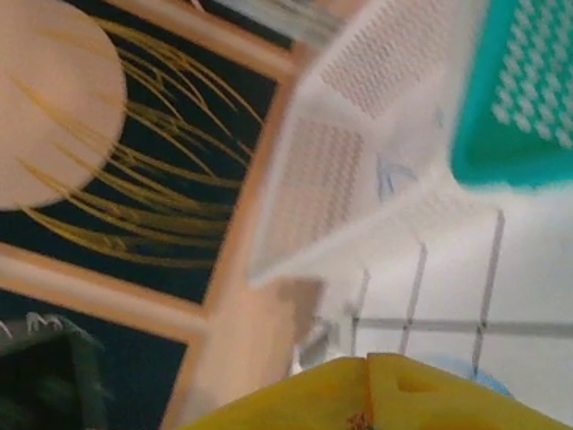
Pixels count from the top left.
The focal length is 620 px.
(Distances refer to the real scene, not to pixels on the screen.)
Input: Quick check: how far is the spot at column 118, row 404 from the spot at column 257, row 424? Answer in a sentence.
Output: The distance is about 27.1 in.
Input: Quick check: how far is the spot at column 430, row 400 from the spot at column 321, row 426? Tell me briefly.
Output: About 0.5 in apart.
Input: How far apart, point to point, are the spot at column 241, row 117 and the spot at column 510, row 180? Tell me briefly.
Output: Just about 21.9 in.
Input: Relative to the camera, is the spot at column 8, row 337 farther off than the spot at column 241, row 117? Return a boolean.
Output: false
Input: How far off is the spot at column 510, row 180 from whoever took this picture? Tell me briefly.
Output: Roughly 11.2 in from the viewpoint.
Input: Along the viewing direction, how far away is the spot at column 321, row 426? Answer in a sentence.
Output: The depth is 2.8 in.
